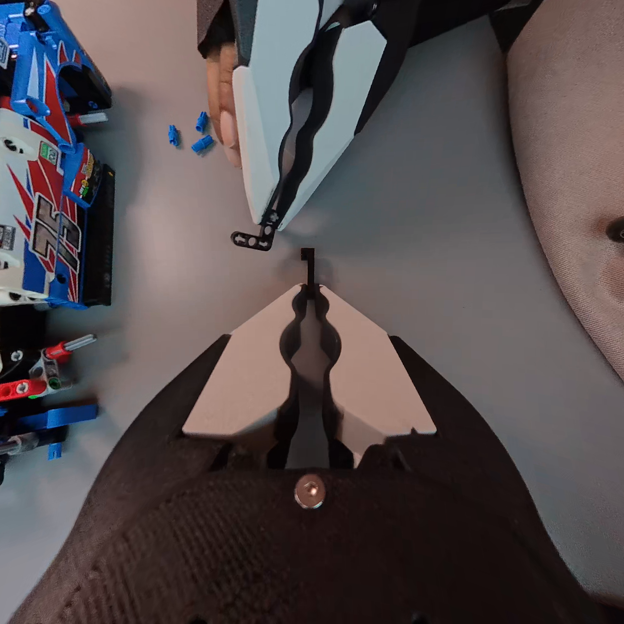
pixel (83,369) depth value = 15.0 cm.
pixel (117,411) range from camera = 14.5 cm.
depth at pixel (578,13) = 14.1 cm.
sensor-to-pixel (416,7) distance = 12.4 cm.
